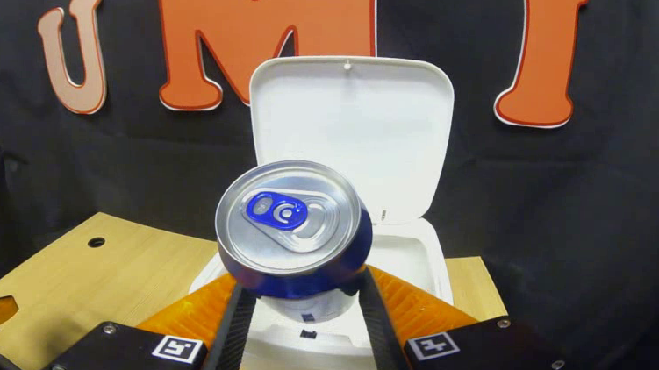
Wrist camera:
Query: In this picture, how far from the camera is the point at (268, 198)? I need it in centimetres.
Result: 10.5 centimetres.
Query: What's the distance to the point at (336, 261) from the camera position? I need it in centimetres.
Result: 9.5 centimetres.
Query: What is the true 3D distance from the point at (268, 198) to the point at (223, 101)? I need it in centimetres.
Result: 31.0 centimetres.
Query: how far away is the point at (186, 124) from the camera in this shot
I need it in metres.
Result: 0.383 metres.
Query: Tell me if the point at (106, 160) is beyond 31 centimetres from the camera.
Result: Yes.
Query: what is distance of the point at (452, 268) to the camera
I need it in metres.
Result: 0.500 metres.
